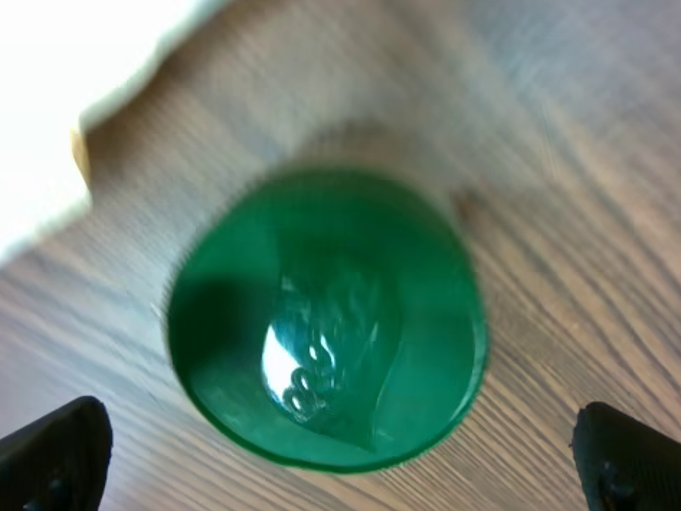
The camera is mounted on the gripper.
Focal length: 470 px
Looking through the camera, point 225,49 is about 155mm away.
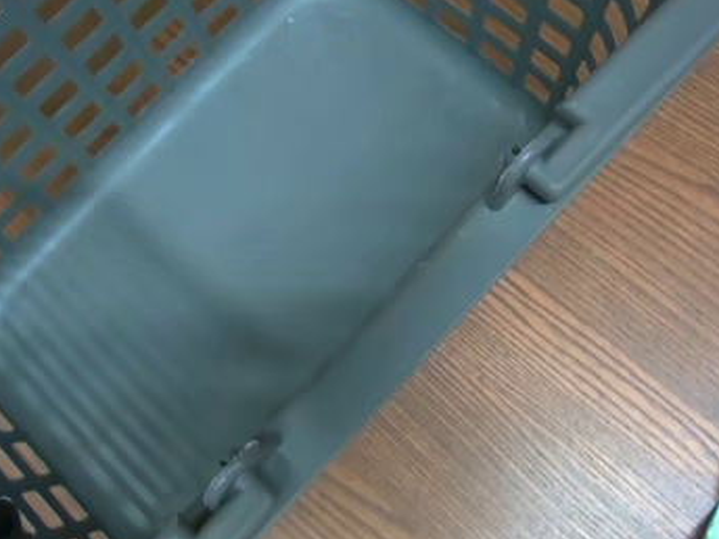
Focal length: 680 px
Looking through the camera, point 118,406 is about 417mm away.
